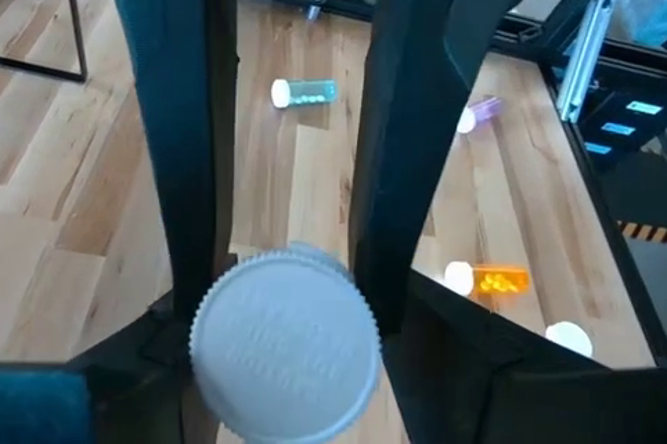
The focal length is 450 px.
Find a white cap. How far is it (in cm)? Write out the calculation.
Position in the image: (285, 335)
Edges: (190, 346), (378, 346)
Size in the image = 378 - 190 = 188 px
Physical size ≈ 2.8 cm
Depth = focal length * physical size / size in the image = 450 * 2.8 / 188 = 6.7 cm
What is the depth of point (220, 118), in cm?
7.7
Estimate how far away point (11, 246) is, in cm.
32.0
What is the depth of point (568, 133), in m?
0.52
